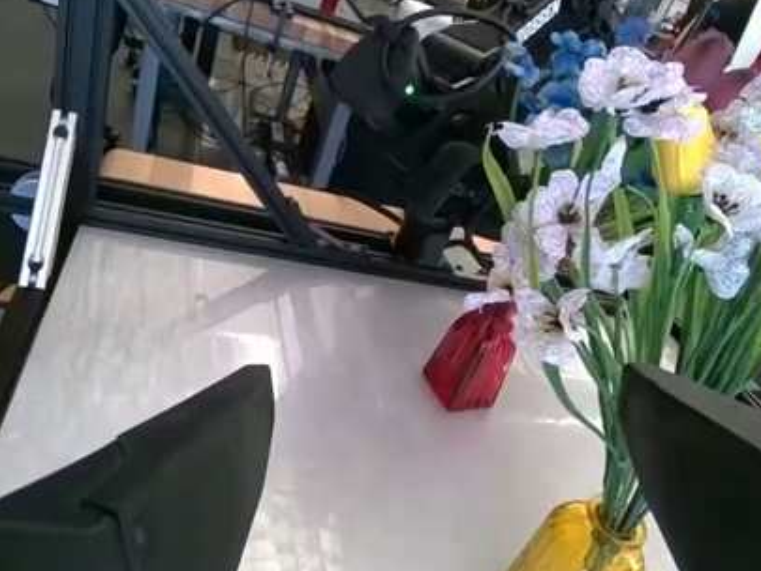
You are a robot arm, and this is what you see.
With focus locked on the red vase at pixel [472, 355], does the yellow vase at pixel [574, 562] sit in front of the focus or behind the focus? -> in front of the focus
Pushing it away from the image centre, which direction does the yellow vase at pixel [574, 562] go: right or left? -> right
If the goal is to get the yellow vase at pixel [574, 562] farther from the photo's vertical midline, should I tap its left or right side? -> left
